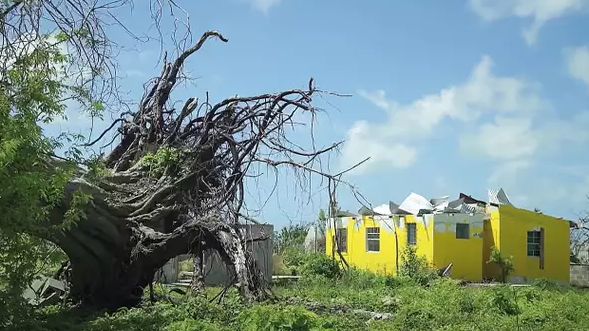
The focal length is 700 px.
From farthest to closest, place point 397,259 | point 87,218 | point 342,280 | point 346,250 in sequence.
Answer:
point 346,250, point 397,259, point 342,280, point 87,218

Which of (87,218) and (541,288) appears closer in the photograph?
(87,218)

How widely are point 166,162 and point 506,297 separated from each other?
709 centimetres

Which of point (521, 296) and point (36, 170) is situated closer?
point (36, 170)

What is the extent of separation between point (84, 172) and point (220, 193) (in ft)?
8.96

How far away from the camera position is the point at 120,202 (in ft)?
42.0

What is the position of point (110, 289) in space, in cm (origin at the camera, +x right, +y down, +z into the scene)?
(-352, 237, 1342)

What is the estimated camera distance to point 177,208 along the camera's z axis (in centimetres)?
1312

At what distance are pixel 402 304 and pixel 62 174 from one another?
349 inches

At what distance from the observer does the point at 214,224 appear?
1253 centimetres

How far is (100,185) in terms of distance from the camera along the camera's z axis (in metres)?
12.3

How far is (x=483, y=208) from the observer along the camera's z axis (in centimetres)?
3084

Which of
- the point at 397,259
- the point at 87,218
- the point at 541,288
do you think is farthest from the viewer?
the point at 397,259

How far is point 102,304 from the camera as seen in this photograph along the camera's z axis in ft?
43.6

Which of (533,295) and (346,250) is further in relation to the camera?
(346,250)

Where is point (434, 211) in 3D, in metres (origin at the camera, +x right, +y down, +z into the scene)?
(5.90, 1.94, 29.57)

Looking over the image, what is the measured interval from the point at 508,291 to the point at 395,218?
1610 cm

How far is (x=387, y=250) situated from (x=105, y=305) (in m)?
19.5

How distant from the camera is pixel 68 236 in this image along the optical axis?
12.0m

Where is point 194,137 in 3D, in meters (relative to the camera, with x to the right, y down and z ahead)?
(-1.93, -0.54, 13.53)

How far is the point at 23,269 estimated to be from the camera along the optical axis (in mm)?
9149

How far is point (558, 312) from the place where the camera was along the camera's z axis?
1296cm

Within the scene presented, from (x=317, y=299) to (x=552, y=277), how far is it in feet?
57.2
